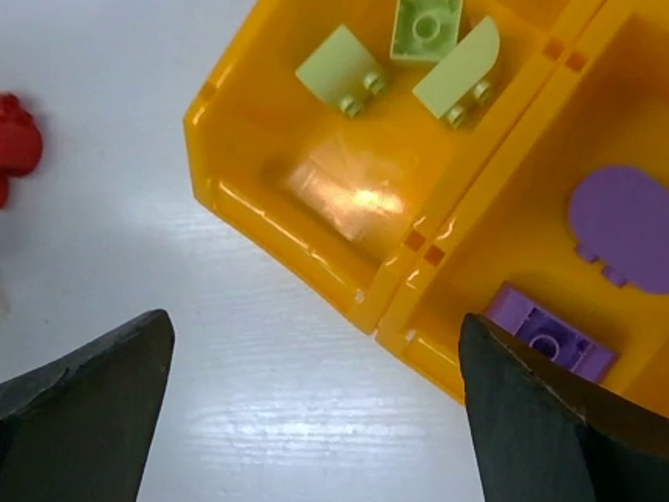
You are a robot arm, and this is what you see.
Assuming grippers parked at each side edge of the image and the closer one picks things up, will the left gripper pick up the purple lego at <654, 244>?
no
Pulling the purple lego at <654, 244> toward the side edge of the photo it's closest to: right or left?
right
